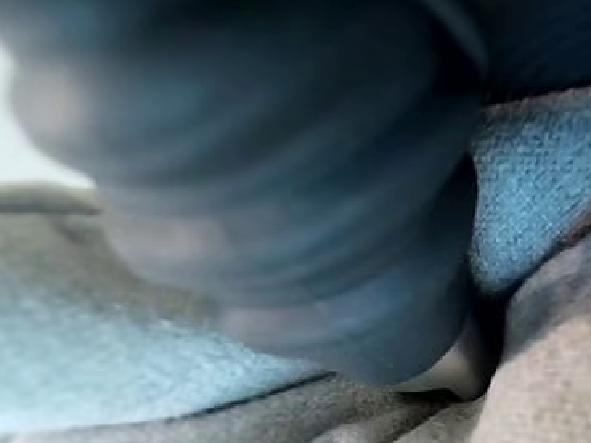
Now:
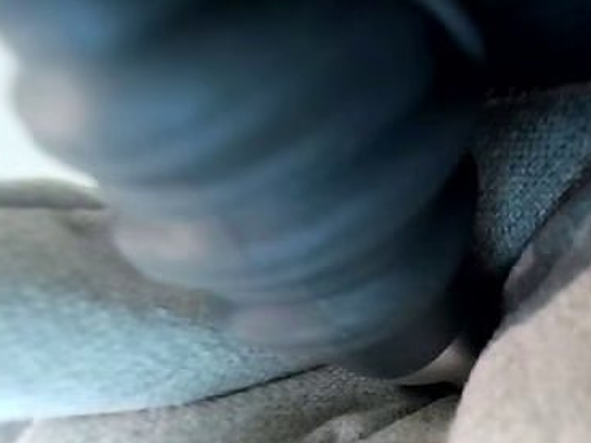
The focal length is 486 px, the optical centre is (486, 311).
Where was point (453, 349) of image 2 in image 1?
on the gripper
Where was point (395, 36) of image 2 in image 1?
on the gripper
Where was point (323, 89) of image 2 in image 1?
on the gripper
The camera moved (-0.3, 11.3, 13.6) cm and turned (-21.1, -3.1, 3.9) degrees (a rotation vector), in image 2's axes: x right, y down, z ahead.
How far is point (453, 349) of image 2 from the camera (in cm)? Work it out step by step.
Same point in image 1: it moves with the camera, so can't triangulate
Estimated depth ≈ 7.4 cm
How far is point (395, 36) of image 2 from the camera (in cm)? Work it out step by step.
Same point in image 1: it moves with the camera, so can't triangulate
Estimated depth ≈ 4.3 cm
